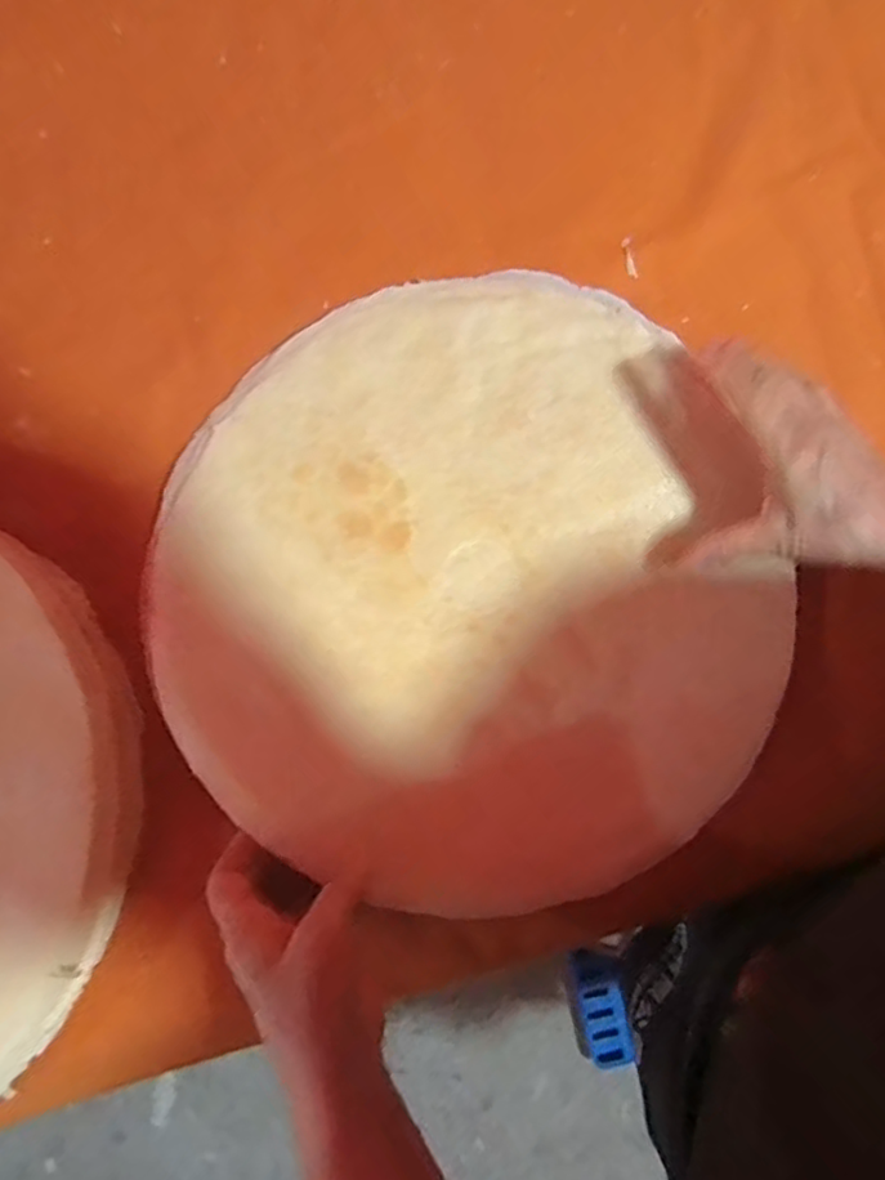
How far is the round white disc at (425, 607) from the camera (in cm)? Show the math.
Edges: (143, 594), (796, 594)
True span ≈ 38.9 cm
Span in the image = 796 − 143 = 653 px
Focal length ≈ 740 px
Distance = focal length × true span / span in the image = 740 × 38.9 / 653 = 44.1 cm
